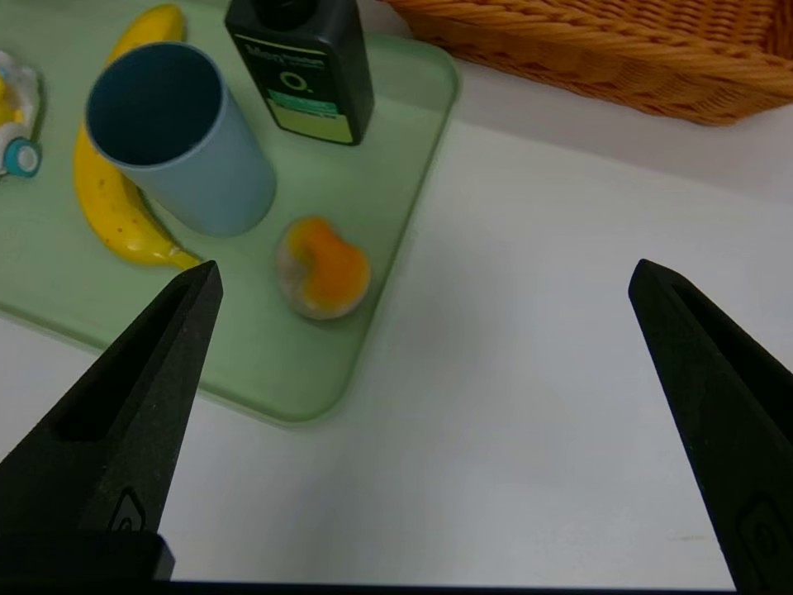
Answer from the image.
Operator: Would you be wrong to say the grey-blue cup is in neither the centre nor the right of the picture?
A. yes B. no
Robot: B
Operator: Which way does the grey-blue cup travel if it's shoved outward, away from the photo's middle, left or right?
A. left B. right
Robot: A
